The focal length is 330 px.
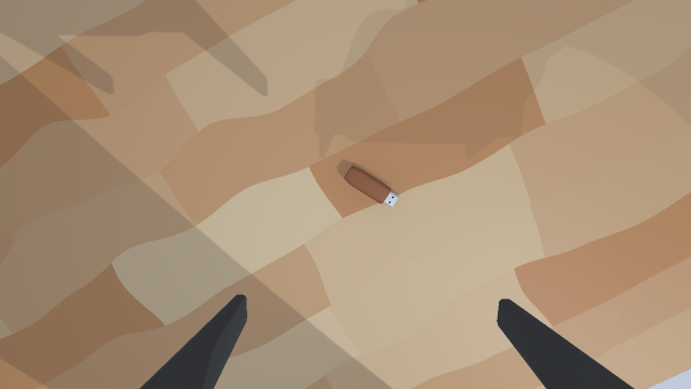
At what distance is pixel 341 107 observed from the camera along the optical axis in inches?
7.85

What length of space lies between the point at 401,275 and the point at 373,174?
0.069m

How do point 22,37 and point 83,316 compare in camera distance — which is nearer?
point 22,37

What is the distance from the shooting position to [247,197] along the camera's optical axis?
0.207 metres

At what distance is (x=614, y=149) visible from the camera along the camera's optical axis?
0.207 meters

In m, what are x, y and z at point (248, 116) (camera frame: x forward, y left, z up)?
(0.199, 0.058, 0.047)

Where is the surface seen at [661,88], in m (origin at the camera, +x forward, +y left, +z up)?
(0.202, -0.191, 0.064)

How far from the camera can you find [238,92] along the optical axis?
0.197 m

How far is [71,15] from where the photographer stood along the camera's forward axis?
18.8 cm

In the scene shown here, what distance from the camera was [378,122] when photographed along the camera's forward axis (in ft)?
0.661

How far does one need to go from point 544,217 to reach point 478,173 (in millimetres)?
53

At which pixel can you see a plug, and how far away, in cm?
(370, 186), 19.9 cm

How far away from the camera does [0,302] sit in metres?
0.214

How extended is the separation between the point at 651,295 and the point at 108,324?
0.362 m

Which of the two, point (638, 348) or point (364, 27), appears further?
point (638, 348)

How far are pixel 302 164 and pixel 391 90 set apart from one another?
0.228 ft

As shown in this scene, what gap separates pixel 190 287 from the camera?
0.708ft
